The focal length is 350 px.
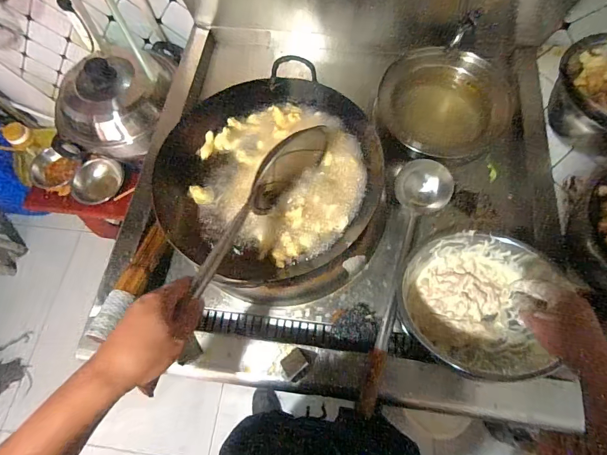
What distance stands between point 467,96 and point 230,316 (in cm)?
77.2

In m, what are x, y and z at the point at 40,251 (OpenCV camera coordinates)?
(-1.189, 0.106, 1.644)

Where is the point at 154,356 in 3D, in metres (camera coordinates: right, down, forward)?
(-0.150, 0.129, 0.364)

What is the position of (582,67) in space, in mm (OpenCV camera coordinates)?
(584, -335, 693)

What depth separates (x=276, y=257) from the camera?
0.612 metres

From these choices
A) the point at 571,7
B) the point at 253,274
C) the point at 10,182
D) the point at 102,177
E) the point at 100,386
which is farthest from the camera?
the point at 10,182

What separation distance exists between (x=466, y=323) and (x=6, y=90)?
1763 mm

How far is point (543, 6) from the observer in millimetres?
833

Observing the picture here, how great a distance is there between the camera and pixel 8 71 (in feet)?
4.281

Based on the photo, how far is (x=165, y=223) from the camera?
69.0cm

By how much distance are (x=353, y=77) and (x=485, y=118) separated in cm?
36.9

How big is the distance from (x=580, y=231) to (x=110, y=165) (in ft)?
4.153

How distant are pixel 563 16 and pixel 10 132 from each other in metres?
1.728

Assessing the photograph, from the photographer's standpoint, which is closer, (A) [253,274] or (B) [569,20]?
(A) [253,274]

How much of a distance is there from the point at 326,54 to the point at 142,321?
34.14 inches

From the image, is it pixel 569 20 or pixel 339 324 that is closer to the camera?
pixel 339 324

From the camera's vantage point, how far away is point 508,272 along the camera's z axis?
660 mm

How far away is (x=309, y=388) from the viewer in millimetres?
628

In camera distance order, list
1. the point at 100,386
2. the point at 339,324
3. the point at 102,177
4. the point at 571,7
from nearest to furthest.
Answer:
the point at 100,386, the point at 339,324, the point at 571,7, the point at 102,177

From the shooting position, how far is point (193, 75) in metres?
0.916

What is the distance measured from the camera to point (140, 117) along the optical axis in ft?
3.189

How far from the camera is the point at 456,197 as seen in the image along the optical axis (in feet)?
2.597
